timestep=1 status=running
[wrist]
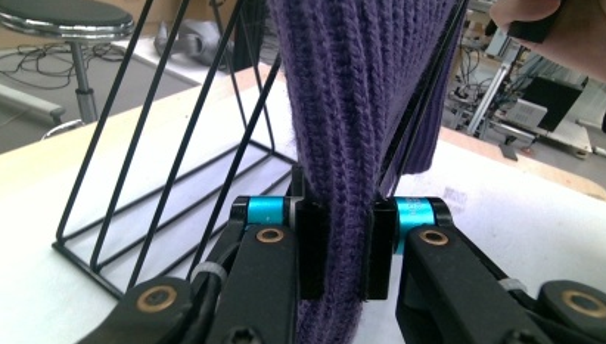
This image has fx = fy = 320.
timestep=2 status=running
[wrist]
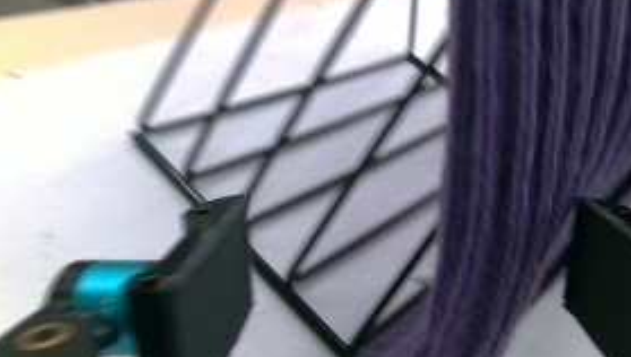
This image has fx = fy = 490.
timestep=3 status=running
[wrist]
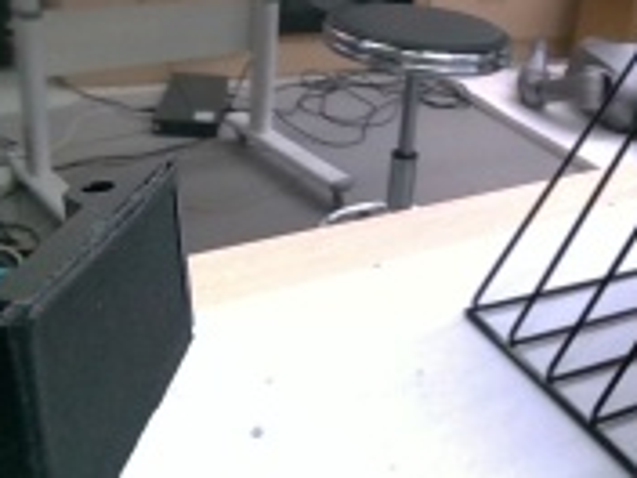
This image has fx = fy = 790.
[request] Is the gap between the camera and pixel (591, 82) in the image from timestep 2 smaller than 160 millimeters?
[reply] Yes.
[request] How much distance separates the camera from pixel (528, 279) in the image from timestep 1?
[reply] Around 253 millimeters.
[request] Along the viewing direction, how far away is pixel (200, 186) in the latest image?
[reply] Around 2056 millimeters.
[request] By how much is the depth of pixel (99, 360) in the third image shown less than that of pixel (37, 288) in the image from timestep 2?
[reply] 77 millimeters.
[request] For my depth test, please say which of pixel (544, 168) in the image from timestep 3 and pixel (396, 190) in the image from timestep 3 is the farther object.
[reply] Pixel (544, 168) in the image from timestep 3.
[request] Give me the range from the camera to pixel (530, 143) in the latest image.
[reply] Around 2494 millimeters.
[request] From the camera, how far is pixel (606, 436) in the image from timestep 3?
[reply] Around 338 millimeters.
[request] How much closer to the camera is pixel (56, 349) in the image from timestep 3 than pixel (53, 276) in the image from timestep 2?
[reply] 90 millimeters.
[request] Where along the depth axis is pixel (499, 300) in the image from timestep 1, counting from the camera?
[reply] Around 54 millimeters.
